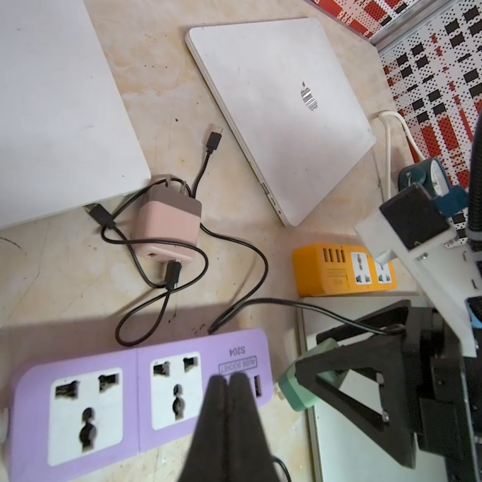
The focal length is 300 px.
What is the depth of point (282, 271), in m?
0.30
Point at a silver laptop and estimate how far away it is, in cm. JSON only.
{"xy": [270, 66], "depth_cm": 36.0}
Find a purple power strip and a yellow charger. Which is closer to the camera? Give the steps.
Purple power strip: at (231, 352), depth ~ 20.6 cm
Yellow charger: at (335, 268), depth ~ 30.7 cm
Depths: 20.6 < 30.7
Closer to the camera: purple power strip
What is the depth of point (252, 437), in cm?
6.9
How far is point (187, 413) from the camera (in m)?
0.18
